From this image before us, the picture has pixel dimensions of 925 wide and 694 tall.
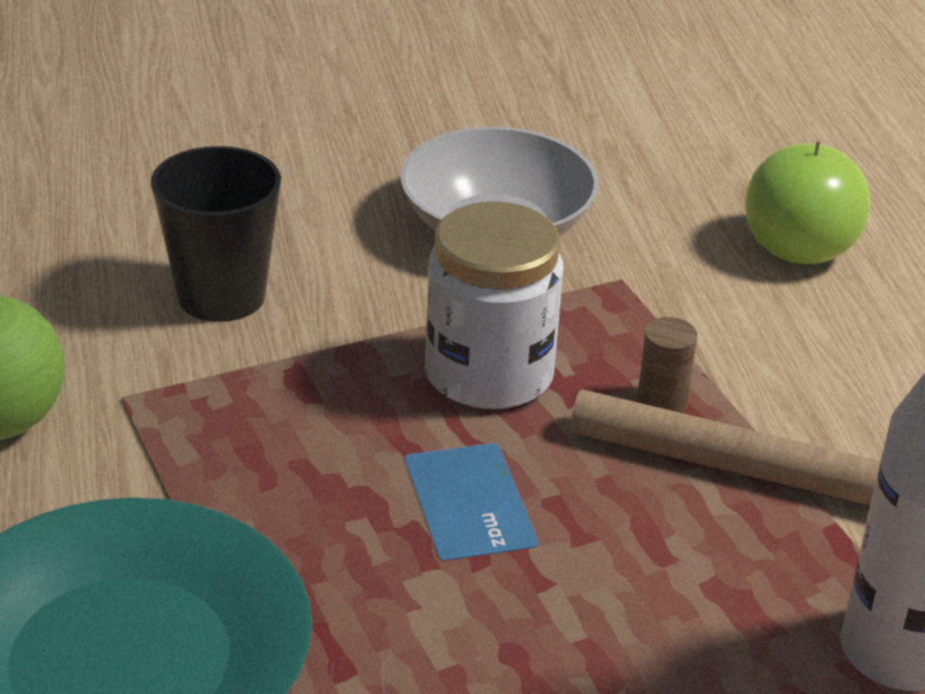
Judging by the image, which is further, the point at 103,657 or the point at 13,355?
the point at 13,355

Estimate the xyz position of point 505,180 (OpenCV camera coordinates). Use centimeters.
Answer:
(2.9, -11.2, 125.3)

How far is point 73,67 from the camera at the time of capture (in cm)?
137.2

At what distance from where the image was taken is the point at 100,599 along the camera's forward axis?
0.930 meters

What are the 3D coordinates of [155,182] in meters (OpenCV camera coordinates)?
(-0.181, -0.097, 1.094)

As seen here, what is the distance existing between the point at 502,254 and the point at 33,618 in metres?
0.314

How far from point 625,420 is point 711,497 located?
2.50 inches

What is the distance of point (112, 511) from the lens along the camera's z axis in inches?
37.71

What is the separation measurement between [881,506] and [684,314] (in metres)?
0.310

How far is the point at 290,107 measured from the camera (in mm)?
1339

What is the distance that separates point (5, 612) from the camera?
0.914m

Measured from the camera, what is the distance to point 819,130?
4.404ft

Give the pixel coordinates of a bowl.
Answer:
(499, 174)

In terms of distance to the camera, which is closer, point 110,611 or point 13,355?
point 110,611

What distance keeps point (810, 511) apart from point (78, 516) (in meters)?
0.390

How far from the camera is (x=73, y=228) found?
47.38 inches

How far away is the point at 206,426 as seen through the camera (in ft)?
3.435

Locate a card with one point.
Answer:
(470, 501)
